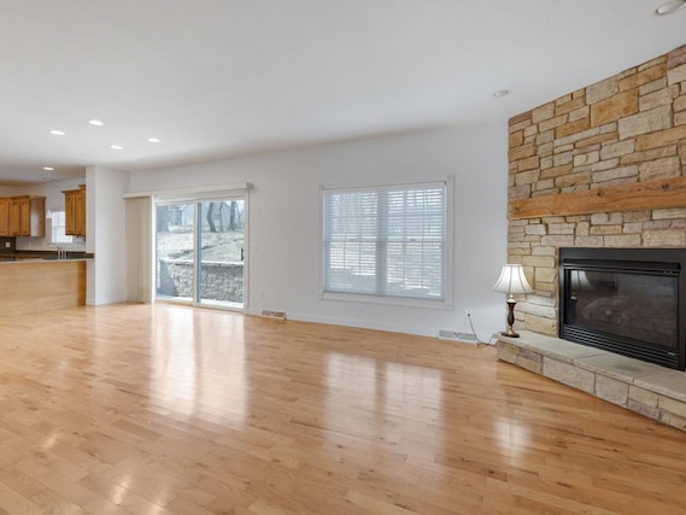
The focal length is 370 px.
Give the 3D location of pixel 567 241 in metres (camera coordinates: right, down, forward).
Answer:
(2.27, -0.16, 3.87)

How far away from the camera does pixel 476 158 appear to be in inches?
184

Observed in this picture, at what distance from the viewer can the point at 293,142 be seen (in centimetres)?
541

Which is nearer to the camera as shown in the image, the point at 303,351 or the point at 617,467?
the point at 617,467

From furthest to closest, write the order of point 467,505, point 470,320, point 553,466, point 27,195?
1. point 27,195
2. point 470,320
3. point 553,466
4. point 467,505

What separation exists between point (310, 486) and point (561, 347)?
9.29ft

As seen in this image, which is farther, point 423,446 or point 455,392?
point 455,392

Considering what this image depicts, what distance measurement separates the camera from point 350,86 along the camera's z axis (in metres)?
3.51

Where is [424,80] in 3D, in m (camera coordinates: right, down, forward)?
(0.74, -1.62, 3.42)

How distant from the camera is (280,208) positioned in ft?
19.4

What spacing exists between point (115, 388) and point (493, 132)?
4.80 m

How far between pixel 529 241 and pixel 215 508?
156 inches

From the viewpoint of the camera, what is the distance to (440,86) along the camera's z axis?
3.55 meters

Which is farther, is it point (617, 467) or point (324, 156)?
point (324, 156)

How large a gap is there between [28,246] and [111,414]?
876 cm

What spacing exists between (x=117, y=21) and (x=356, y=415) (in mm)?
3157

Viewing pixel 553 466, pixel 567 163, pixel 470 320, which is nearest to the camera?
pixel 553 466

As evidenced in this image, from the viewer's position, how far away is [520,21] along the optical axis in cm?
255

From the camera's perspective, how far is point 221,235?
6.68 metres

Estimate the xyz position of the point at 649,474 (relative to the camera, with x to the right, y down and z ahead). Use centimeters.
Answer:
(163, 116, 206)

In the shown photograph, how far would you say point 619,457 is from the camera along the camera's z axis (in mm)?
2212

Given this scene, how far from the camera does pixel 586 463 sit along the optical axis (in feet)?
7.00

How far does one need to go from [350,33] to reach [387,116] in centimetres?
177
